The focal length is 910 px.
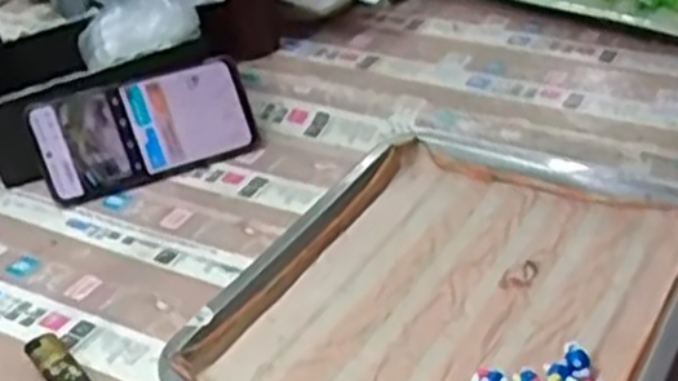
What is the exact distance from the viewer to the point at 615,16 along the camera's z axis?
771 mm

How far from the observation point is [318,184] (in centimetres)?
68.7

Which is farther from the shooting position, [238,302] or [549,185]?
[549,185]

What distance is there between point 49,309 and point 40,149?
0.464ft

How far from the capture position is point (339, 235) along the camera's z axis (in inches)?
24.82

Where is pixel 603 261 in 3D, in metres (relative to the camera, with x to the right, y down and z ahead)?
(0.175, 0.047, 0.586)

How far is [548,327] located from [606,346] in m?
0.037

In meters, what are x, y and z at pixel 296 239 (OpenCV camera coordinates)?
(-0.029, 0.034, 0.631)

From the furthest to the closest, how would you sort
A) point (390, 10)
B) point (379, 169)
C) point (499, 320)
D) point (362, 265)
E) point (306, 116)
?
1. point (390, 10)
2. point (306, 116)
3. point (379, 169)
4. point (362, 265)
5. point (499, 320)

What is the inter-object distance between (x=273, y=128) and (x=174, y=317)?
22.1cm

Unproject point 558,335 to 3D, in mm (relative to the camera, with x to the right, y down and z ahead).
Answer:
(131, 86, 528)

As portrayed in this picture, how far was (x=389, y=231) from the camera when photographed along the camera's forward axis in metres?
0.634

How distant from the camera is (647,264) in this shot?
1.894 ft

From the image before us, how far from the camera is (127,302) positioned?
1.933 feet

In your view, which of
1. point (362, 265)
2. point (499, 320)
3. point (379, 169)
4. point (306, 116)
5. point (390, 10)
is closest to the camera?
point (499, 320)

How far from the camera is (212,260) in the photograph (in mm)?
620

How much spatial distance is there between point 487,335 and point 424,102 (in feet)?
0.792

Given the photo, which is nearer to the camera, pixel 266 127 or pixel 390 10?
pixel 266 127

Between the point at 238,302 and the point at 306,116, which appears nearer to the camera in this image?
the point at 238,302

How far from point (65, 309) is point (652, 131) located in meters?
0.424

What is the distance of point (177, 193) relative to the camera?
2.265 feet

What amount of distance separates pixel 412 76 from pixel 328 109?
0.076 meters

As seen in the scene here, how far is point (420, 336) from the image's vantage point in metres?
0.545
